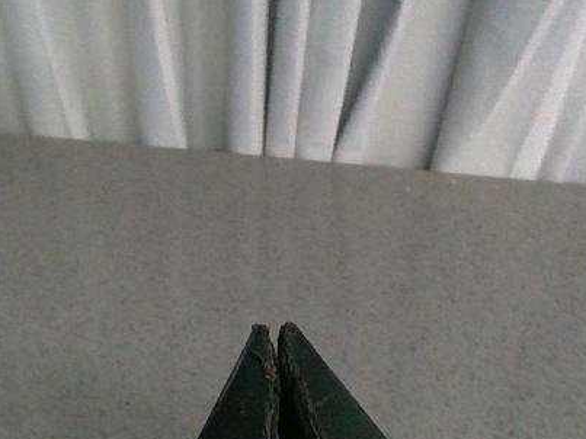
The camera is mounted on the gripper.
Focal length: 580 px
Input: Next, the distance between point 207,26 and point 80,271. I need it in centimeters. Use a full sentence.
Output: The vector from point 207,26 to point 80,271 has a length of 27.0cm.
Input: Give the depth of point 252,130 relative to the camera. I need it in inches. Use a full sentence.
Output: In this image, the depth of point 252,130 is roughly 24.3in.
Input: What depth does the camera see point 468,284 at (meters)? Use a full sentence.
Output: Point 468,284 sits 0.483m from the camera.
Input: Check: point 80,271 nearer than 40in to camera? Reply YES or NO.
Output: YES
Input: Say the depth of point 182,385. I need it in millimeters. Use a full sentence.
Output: The range from the camera to point 182,385 is 385mm.
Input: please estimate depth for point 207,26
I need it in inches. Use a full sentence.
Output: Along the camera's viewing axis, point 207,26 is 22.3in out.
